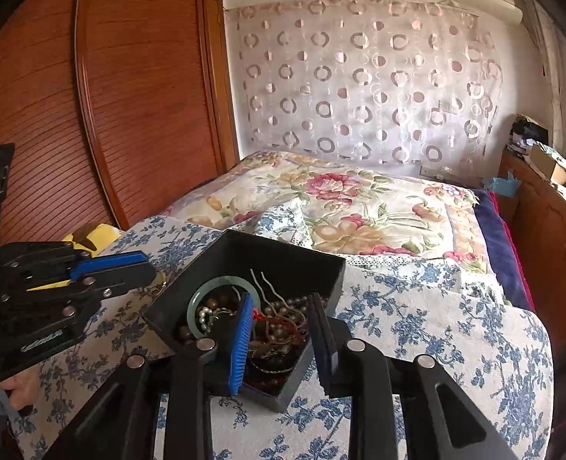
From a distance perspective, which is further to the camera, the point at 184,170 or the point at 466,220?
the point at 184,170

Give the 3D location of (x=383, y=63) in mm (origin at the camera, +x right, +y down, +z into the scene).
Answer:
(773, -1294, 1346)

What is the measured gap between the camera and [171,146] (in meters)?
0.98

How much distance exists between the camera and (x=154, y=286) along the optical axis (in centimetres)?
25.8

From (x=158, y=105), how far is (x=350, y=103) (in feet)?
4.76

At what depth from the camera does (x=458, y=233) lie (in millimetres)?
729

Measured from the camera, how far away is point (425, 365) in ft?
0.20

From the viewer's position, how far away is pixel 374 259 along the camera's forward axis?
2.053ft

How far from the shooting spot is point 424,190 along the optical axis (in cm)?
101.4

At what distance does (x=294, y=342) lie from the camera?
0.16 m

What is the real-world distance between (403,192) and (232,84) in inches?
73.10

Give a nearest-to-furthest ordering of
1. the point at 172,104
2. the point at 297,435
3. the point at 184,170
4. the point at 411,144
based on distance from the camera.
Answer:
the point at 297,435, the point at 172,104, the point at 184,170, the point at 411,144

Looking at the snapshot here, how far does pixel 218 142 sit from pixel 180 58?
567 millimetres

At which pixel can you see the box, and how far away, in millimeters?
(282, 252), 218 millimeters

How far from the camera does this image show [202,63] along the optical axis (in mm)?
963

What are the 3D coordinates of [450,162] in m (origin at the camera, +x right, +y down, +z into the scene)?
(1.380, -0.574, 1.515)

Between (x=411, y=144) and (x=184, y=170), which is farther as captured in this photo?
(x=411, y=144)

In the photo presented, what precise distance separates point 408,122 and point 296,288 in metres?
1.89
